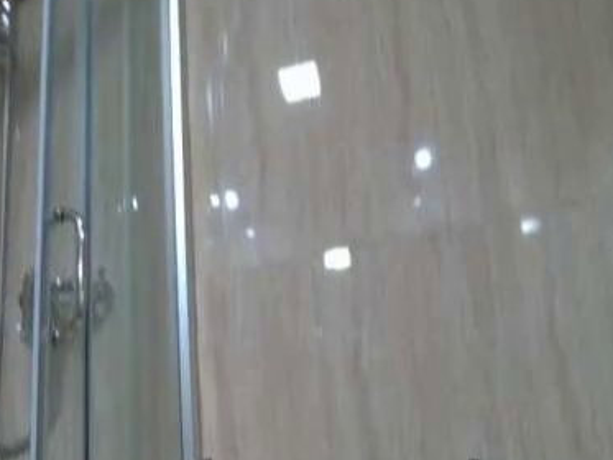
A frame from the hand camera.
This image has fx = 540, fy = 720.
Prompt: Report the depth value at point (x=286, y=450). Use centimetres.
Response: I'd say 102.8 cm.

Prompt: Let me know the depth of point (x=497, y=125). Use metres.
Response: 1.136 m or so.

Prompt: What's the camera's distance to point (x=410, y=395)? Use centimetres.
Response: Approximately 102.0 cm.

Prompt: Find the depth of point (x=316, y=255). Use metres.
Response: Maybe 1.126 m.

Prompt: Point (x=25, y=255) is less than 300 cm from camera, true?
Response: yes

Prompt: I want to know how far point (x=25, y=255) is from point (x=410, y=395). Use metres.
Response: It's about 0.873 m.

